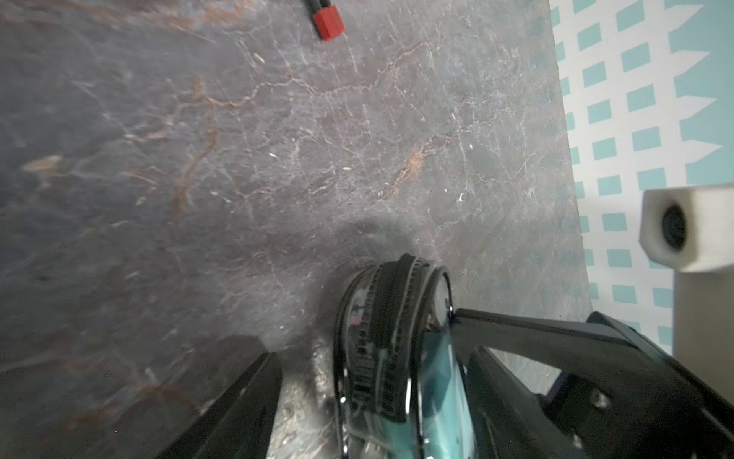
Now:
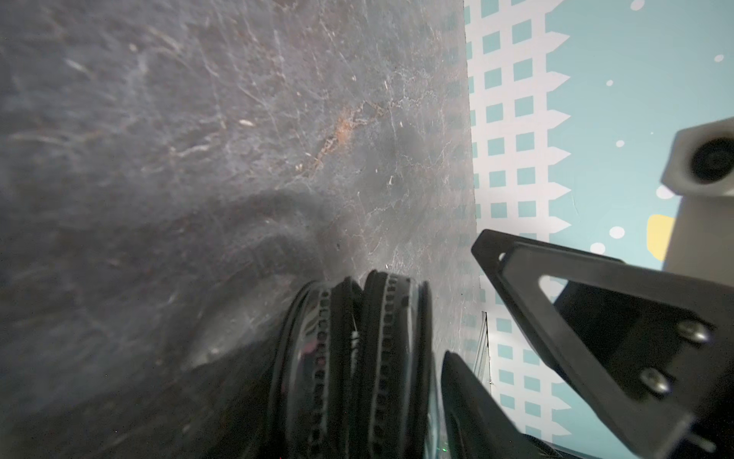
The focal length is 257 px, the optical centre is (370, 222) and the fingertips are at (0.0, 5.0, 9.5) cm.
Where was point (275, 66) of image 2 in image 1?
[363, 128]
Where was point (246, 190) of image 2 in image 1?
[346, 211]
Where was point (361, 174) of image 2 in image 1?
[430, 194]
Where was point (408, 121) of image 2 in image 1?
[479, 142]
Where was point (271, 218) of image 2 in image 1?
[362, 229]
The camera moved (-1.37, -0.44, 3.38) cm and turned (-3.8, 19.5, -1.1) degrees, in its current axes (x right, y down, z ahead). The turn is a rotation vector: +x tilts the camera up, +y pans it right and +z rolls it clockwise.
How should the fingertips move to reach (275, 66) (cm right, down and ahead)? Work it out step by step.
In image 1: (363, 128)
Lens distortion: small
Without the rotation = (363, 128) rotated by (3.8, -19.5, 1.1) degrees = (272, 99)
Parallax in y = 99 - 66 = 33 px
Pixels from centre = 99 - 222 = -123 px
Depth = (focal length * move down - pixels from centre * move ahead) / parallax = (257 * (-0.44) - (-123) * 3.38) / 33 = (-113.08 - (-415.74)) / 33 = 302.66 / 33 = 9.2 cm
Right of the camera ≈ -3.4 cm
Down from the camera ≈ -5.2 cm
From the fingertips = (right, down, depth) - fingertips = (-3.4, -5.2, 9.2) - (0.0, 5.0, 9.5) = (-3.4, -10.2, -0.3) cm
Between the fingers? no
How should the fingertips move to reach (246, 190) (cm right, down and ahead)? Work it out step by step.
In image 1: (346, 211)
Lens distortion: small
Without the rotation = (346, 211) rotated by (3.8, -19.5, 1.1) degrees = (251, 190)
Parallax in x = 251 - 246 = 5 px, too small to triangulate
Estimated depth ≈ 8.2 cm
Right of the camera = (x - centre x) * depth / focal length = (246 - 370) * 8.2 / 257 = -4.0 cm
Down from the camera = (y - centre y) * depth / focal length = (190 - 222) * 8.2 / 257 = -1.0 cm
From the fingertips = (right, down, depth) - fingertips = (-4.0, -1.0, 8.2) - (0.0, 5.0, 9.5) = (-4.0, -6.0, -1.3) cm
Between the fingers? no
